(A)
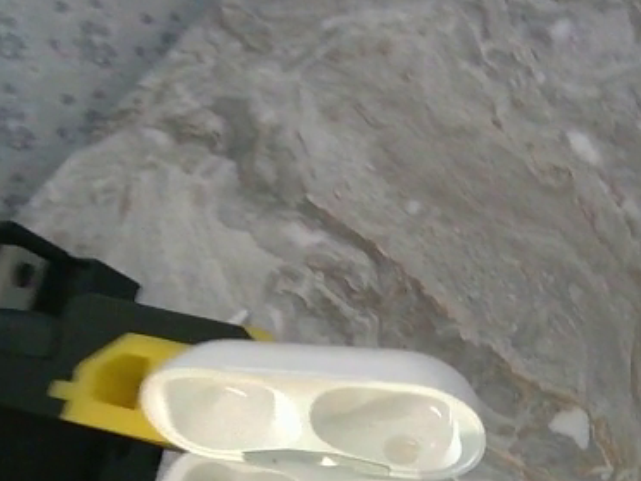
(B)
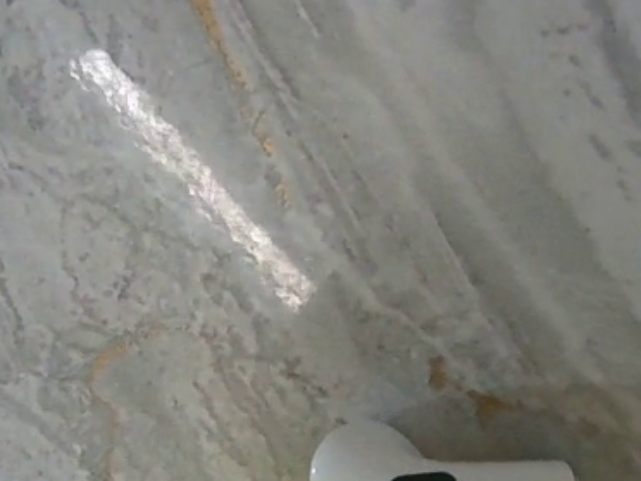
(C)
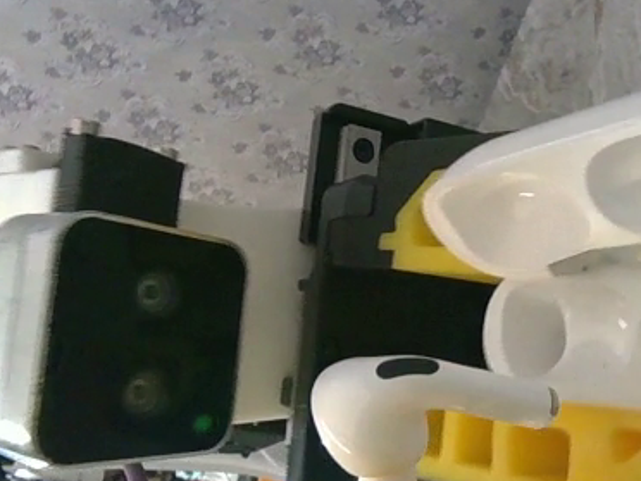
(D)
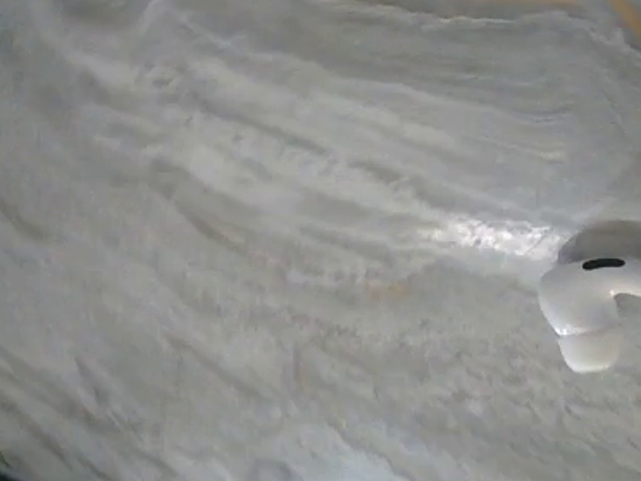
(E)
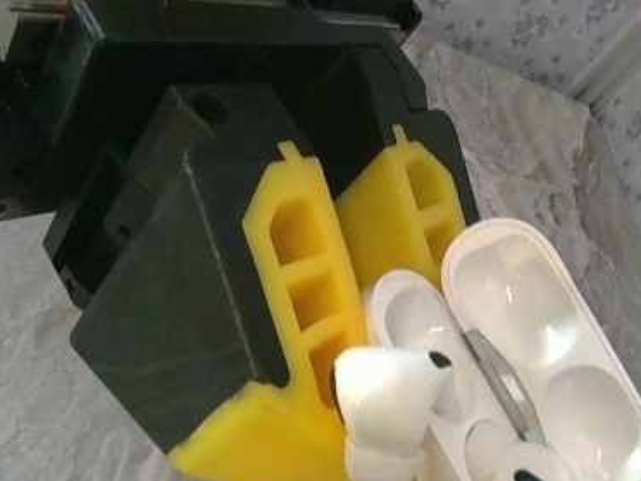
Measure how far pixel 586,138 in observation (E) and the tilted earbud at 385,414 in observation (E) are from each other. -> ~28.7in
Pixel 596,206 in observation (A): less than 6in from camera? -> No
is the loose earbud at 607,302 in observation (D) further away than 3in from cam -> Yes
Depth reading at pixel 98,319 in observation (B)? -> ~3.9in
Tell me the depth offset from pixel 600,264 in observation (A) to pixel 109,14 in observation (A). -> ~12.7in
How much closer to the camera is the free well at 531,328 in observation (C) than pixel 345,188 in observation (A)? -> 15.0in
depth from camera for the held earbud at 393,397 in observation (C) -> ~3.4in
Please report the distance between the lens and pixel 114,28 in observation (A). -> ~27.3in
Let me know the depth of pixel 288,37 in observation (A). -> ~24.0in
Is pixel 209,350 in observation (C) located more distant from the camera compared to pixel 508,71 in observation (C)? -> No
